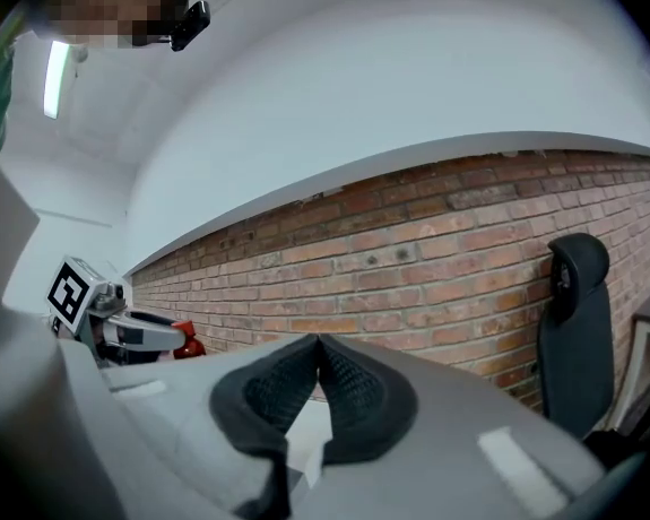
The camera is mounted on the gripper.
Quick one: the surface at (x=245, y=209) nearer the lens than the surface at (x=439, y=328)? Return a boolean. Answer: false
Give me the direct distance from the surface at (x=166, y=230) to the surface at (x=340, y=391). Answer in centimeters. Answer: 116.1
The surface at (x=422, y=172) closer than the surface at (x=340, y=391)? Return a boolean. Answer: false
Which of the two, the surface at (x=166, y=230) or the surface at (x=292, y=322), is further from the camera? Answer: surface at (x=166, y=230)
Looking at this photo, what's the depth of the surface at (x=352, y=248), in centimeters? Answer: 50.2
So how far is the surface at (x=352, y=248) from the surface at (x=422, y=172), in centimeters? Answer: 31.4
